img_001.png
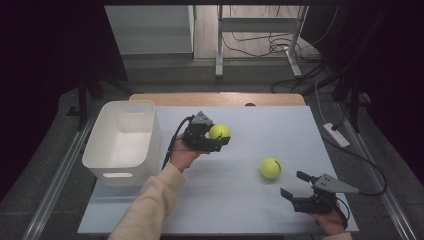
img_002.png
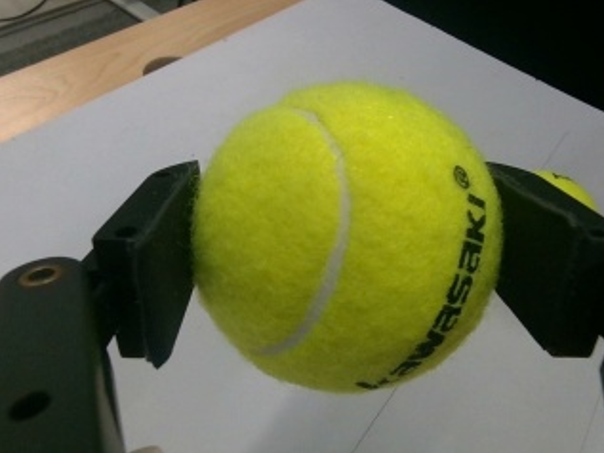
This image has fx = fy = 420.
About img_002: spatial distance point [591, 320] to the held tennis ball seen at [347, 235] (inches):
2.1
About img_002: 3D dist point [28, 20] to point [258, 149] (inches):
74.6
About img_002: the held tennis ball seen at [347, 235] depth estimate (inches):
2.3
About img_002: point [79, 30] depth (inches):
59.2
